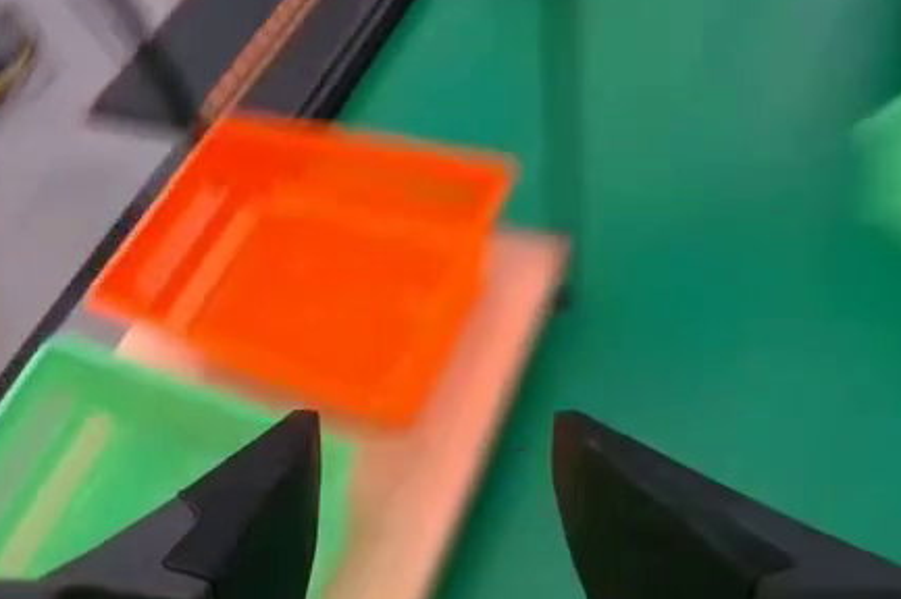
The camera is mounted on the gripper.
Q: Poking the red-orange basket at 298,256 so it moves away from the image's vertical centre line: left or right side?
A: right
Q: Hit the red-orange basket at 298,256 sideways toward the nearest side edge of the frame. Which way is that, right or left?
A: left
Q: Does dragging the green basket at 105,433 leftward take it away from the middle of the image?
A: yes
